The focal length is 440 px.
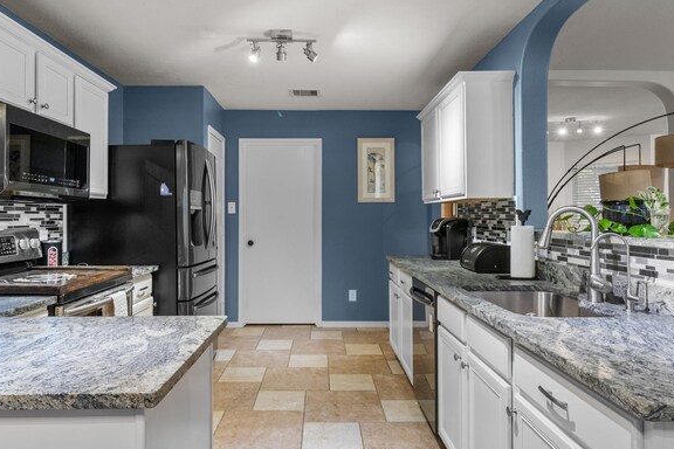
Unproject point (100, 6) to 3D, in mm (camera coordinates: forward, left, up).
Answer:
(2474, 1331, 1225)

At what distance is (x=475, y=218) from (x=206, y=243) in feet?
7.43

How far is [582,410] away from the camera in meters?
1.05

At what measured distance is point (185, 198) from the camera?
3063 mm

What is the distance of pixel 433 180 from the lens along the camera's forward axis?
363cm

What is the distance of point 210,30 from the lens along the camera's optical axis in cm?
281

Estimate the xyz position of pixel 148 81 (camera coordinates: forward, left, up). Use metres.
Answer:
(3.80, 1.63, 1.24)

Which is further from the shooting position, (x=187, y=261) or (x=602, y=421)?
(x=187, y=261)

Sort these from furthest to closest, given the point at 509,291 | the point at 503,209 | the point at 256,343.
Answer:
the point at 256,343
the point at 503,209
the point at 509,291

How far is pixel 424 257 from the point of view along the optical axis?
3.76 meters

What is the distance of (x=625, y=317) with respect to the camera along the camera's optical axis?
1.51m

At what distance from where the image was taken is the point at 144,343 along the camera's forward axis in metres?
1.12

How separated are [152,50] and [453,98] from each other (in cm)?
213

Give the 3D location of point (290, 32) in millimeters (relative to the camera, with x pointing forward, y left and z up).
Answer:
(2815, 294, 1215)

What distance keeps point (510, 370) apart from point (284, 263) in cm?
362

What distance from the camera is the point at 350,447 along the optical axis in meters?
2.32

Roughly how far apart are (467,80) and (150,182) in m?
2.22

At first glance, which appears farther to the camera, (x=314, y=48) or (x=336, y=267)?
(x=336, y=267)

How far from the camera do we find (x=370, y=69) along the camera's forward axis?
355cm

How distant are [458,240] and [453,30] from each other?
5.13 ft

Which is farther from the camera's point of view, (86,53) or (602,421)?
(86,53)

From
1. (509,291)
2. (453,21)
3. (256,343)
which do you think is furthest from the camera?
(256,343)

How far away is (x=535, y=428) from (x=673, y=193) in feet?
12.2
